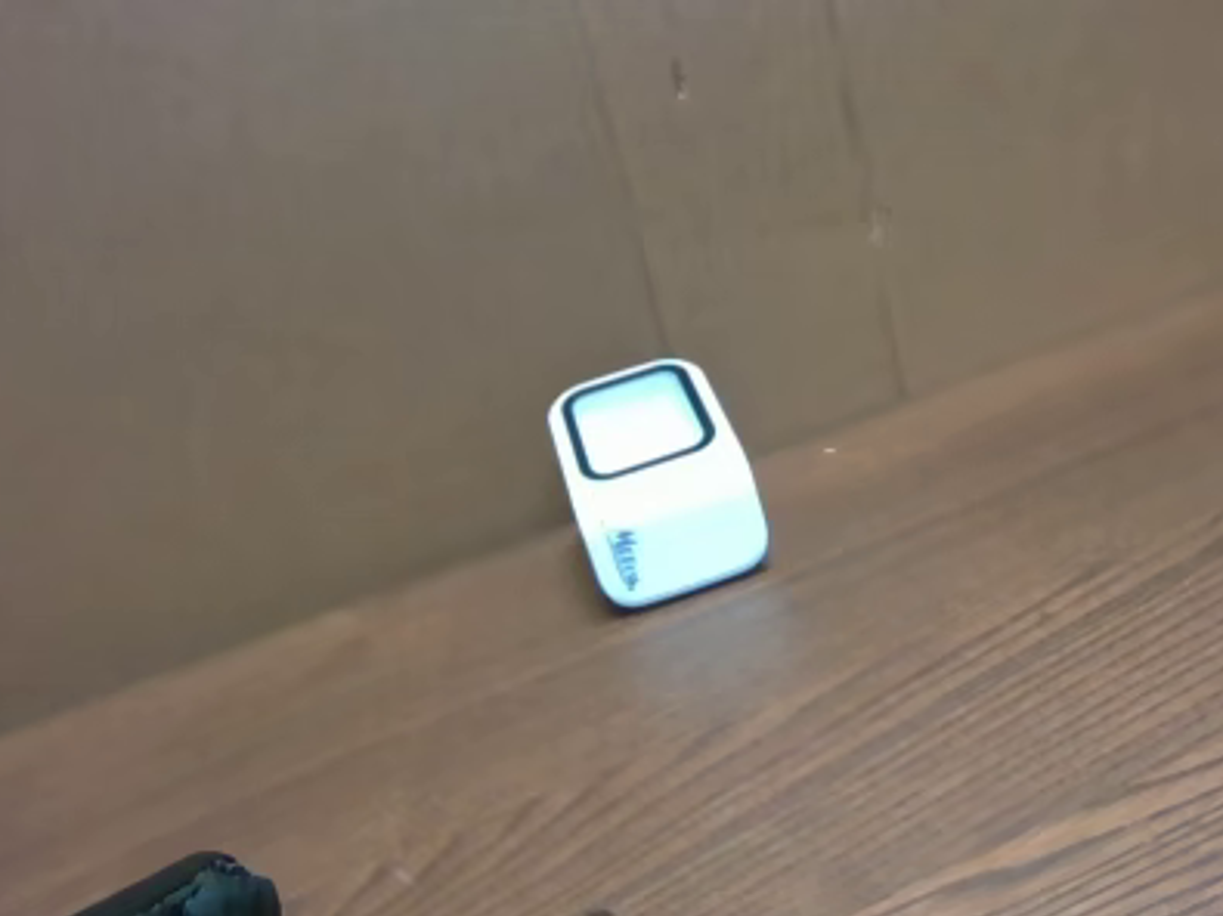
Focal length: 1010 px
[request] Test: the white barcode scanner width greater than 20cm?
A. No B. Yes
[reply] A
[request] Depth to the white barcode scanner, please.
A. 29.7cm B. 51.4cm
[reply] B
